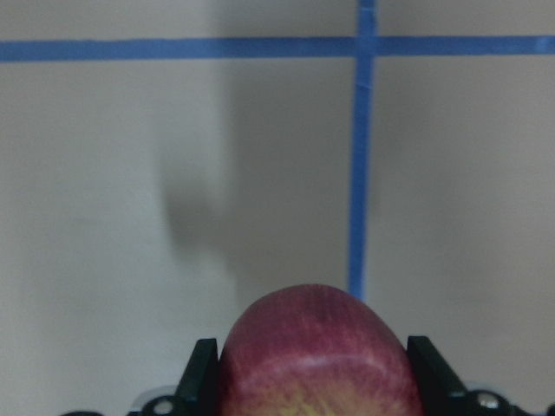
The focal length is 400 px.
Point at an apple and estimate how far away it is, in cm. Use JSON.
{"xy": [307, 351], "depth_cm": 12.1}
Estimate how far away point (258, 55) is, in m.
0.204
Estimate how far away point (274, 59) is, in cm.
20.5
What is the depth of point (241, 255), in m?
0.223
